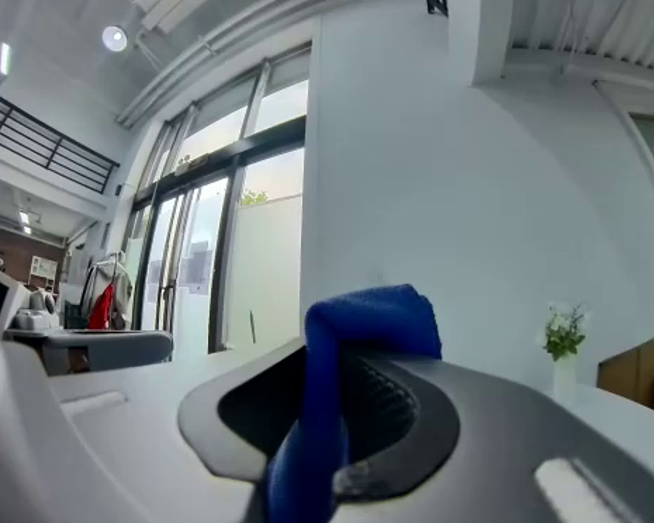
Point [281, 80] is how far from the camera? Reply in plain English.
Maybe 2.2 metres.
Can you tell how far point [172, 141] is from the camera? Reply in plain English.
Approximately 3.0 metres.
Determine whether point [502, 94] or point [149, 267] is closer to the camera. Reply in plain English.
Point [502, 94], it seems.
